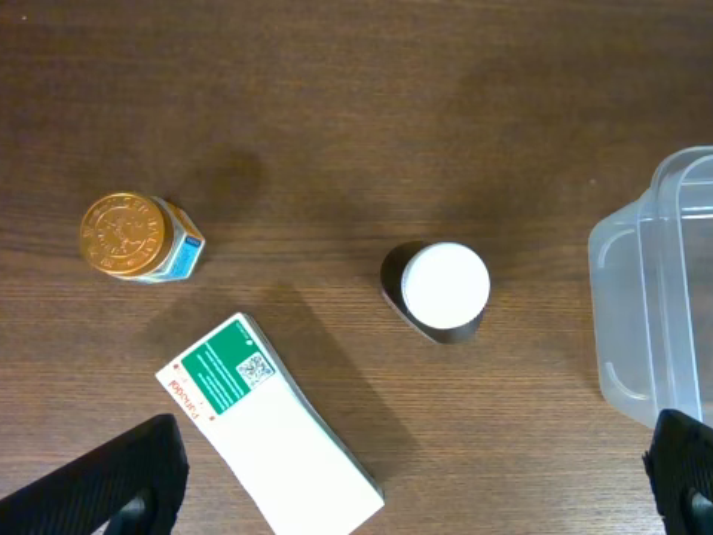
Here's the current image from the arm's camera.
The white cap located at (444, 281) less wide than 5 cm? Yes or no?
yes
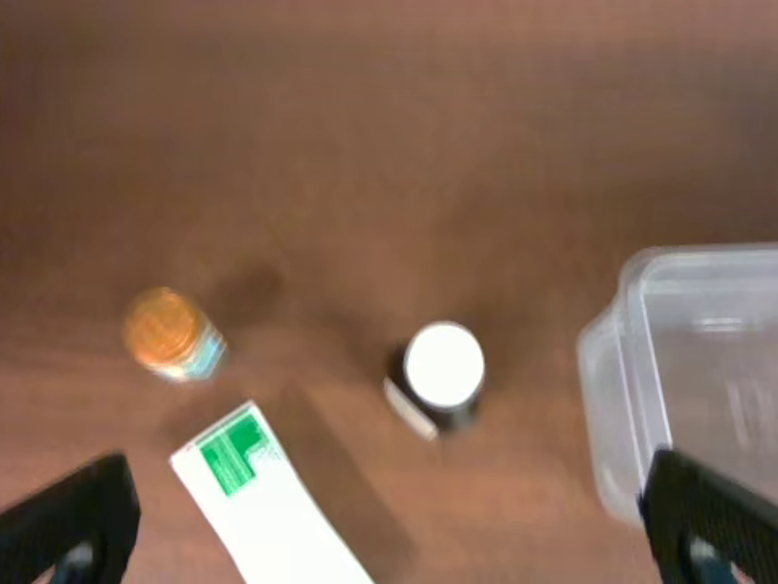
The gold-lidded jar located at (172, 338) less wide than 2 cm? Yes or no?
no
